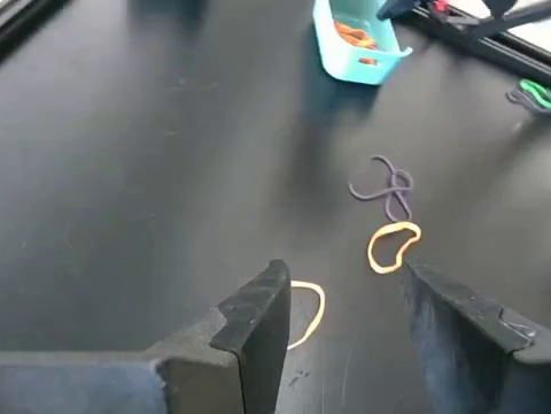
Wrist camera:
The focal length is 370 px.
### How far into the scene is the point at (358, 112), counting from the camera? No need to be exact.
44 cm

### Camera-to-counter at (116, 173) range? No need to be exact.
34 cm

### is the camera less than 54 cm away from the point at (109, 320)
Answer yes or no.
yes

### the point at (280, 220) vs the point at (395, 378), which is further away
the point at (280, 220)

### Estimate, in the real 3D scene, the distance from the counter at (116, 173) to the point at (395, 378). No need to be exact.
29 cm

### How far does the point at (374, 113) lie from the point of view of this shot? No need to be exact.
44 cm

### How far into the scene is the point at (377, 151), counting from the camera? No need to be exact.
41 cm

